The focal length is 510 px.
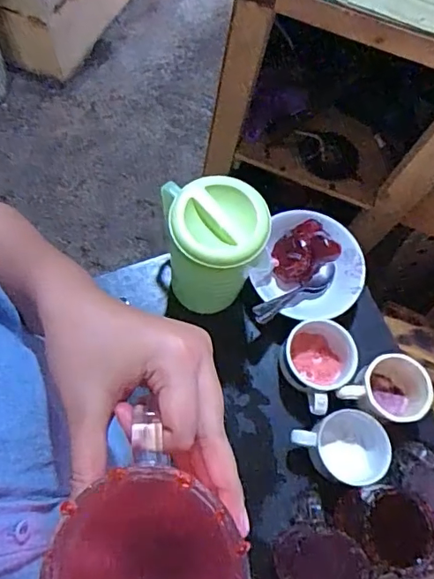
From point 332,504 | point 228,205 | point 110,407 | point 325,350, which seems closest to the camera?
point 110,407

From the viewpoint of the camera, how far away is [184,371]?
255mm

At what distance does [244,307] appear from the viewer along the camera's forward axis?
71.3 centimetres

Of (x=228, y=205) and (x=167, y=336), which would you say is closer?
(x=167, y=336)

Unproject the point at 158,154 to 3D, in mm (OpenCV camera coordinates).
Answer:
(-202, -464, 1696)

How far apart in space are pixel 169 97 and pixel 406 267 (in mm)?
1127

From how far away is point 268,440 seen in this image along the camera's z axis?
672 millimetres

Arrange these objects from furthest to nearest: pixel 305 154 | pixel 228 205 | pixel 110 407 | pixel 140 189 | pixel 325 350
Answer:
pixel 140 189, pixel 305 154, pixel 325 350, pixel 228 205, pixel 110 407

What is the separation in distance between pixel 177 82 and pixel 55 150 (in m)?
0.511

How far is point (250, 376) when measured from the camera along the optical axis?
0.696m

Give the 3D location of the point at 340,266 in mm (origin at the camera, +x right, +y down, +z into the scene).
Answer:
(171, -35, 724)

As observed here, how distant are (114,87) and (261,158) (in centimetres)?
115.6

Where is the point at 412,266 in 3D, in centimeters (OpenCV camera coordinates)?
(37.2, -4.8, 100.3)

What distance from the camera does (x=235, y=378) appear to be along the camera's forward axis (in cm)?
70.0

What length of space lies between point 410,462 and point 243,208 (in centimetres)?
33.7

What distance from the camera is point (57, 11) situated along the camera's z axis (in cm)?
156.3

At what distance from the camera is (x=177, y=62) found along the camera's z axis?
1.779 m

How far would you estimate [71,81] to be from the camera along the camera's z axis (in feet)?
5.830

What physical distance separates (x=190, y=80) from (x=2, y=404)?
5.556 ft

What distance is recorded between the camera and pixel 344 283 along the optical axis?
2.316 ft

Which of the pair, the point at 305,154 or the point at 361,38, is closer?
the point at 361,38

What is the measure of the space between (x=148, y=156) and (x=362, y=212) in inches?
40.09

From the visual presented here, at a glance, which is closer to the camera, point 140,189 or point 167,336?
point 167,336
